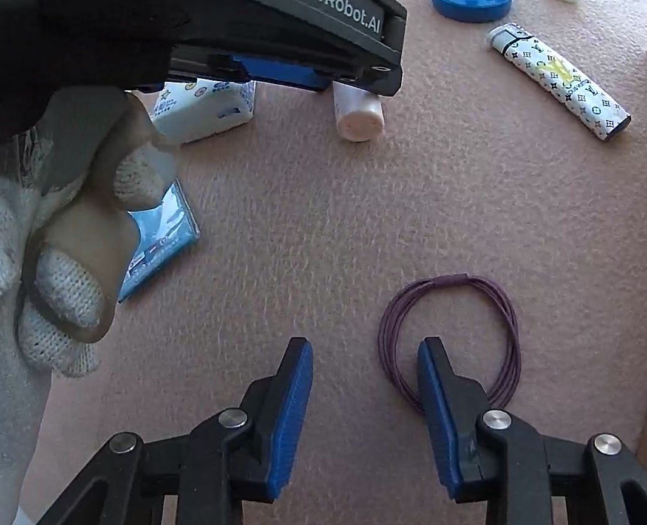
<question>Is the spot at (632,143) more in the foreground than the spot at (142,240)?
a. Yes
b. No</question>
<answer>a. Yes</answer>
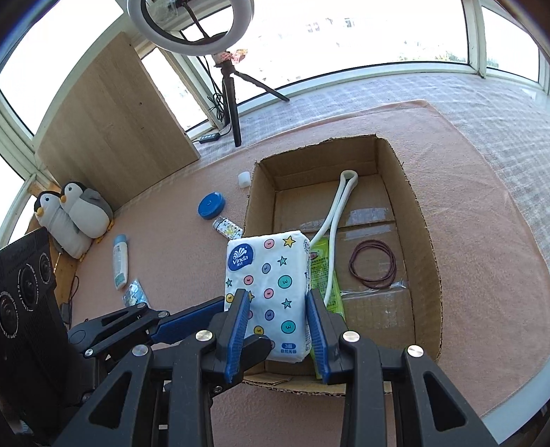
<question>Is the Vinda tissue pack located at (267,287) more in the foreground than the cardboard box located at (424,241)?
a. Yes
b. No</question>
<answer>a. Yes</answer>
